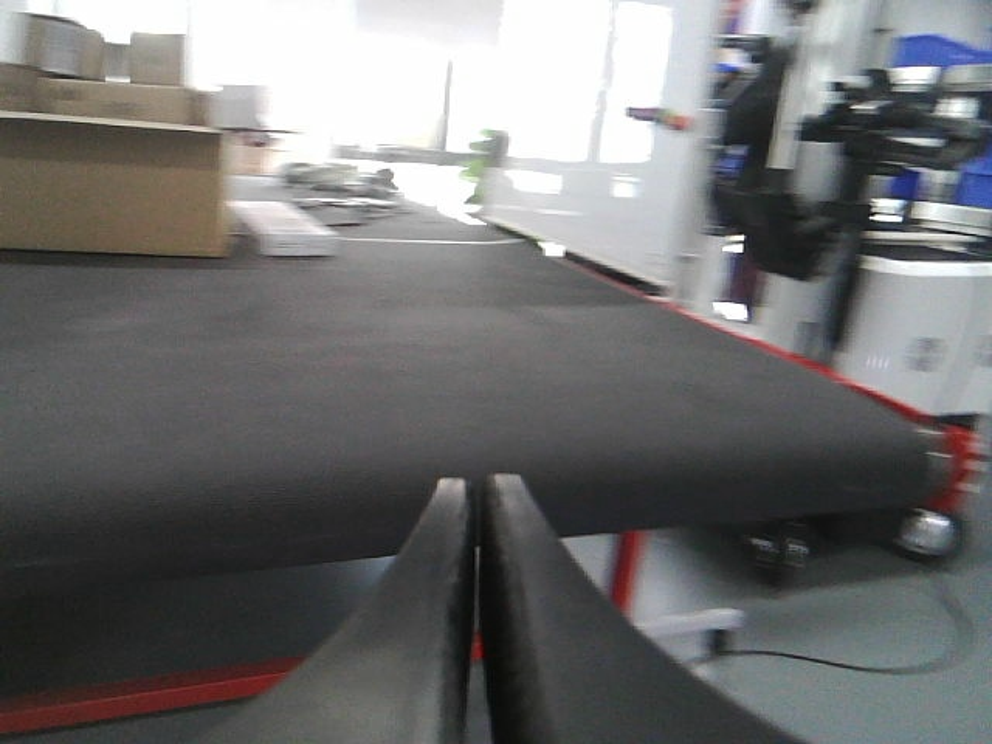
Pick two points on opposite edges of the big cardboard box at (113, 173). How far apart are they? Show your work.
Physical size ≈ 23.5 cm
Opposite edges: (110, 251), (115, 122)
Size in pixels = √((115 - 110)² + (251 - 122)²) = 129 px
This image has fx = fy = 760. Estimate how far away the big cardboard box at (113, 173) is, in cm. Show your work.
Distance from the camera = focal length × physical size / size in pixels = 760 × 23.5 / 129 = 138.4 cm
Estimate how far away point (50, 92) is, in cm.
138.5
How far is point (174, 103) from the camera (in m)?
1.422
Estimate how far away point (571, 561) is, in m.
0.088
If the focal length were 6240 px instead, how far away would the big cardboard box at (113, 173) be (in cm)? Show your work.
Distance from the camera = focal length × physical size / size in pixels = 6240 × 23.5 / 129 = 1136.7 cm
